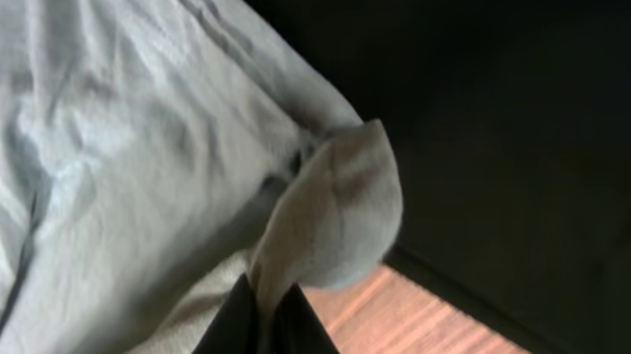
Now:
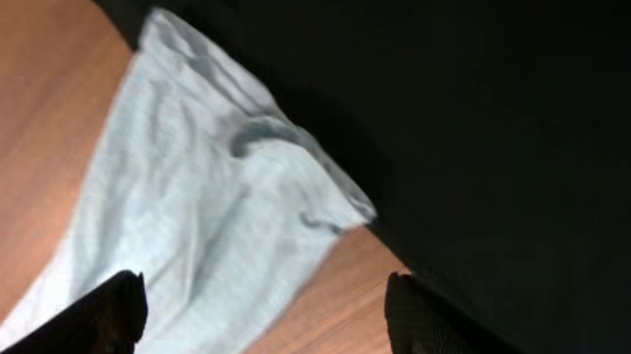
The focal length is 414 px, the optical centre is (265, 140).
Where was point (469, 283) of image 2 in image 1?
[463, 270]
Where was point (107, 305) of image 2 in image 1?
on the gripper
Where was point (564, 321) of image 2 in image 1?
[594, 291]
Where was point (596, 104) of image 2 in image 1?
[583, 0]
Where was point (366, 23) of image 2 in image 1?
out of view
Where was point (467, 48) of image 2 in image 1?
out of view
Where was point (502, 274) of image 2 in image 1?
[502, 252]
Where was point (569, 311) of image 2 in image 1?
[598, 278]
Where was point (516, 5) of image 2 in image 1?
out of view
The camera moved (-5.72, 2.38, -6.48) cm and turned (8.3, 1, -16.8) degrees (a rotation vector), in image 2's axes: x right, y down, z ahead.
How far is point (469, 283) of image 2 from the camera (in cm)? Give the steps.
In image 1: (463, 270)
Lens distortion: small
Corrected for the turn = (463, 270) rotated by (-8.3, -1, 16.8) degrees = (410, 393)
Disparity in y = 393 - 283 = 110 px
Pixels from centre = 393 - 140 = 253 px
Depth = (focal length * move down - pixels from centre * move ahead) / disparity = (414 * 2.38 - 253 * (-6.48)) / 110 = (985.32 - (-1639.44)) / 110 = 2624.76 / 110 = 23.9 cm
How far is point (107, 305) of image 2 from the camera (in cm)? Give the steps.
In image 1: it moves with the camera, so can't triangulate
Estimated depth ~ 7.5 cm
